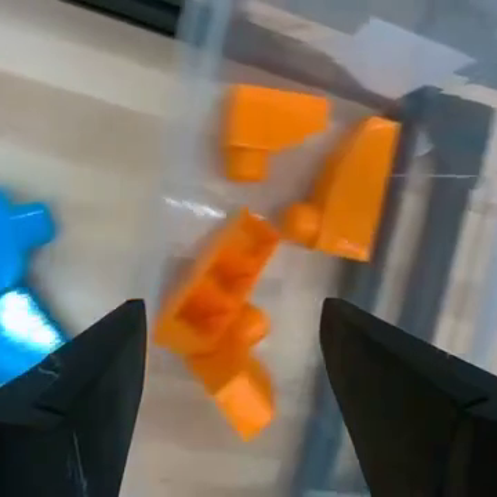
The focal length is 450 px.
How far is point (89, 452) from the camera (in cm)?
6.4
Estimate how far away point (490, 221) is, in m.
0.335
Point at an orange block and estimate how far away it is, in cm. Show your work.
Location: (332, 222)
Opposite edges: (323, 250), (353, 130)
Size in the image = √((353 - 323)² + (250 - 130)²) = 124 px
Physical size ≈ 8.6 cm
Distance from the camera = focal length · physical size / size in the image = 450 · 8.6 / 124 = 31.2 cm
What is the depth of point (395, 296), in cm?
33.7
